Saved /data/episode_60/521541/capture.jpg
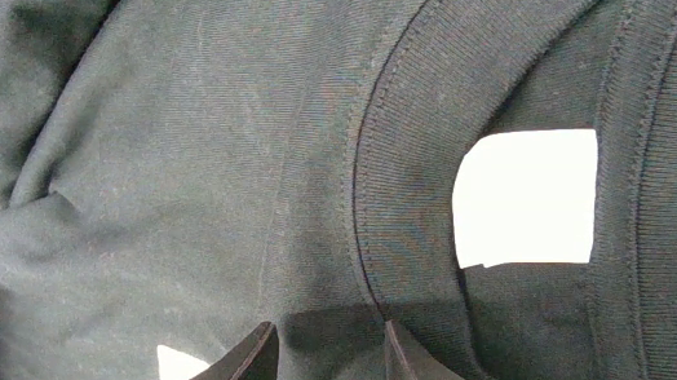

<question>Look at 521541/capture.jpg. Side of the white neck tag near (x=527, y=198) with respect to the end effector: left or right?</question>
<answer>right</answer>
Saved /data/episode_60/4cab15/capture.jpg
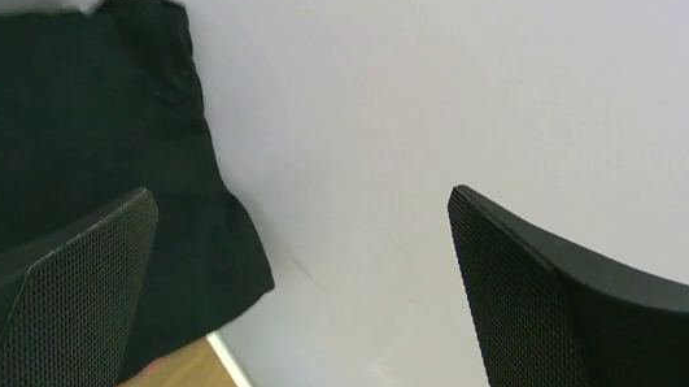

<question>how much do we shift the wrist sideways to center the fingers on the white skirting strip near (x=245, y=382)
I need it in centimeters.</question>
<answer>4.9 to the left</answer>
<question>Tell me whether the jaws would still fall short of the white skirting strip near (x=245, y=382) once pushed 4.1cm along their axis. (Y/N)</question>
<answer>N</answer>
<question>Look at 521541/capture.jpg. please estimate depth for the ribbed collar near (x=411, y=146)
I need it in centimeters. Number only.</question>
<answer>12.3</answer>
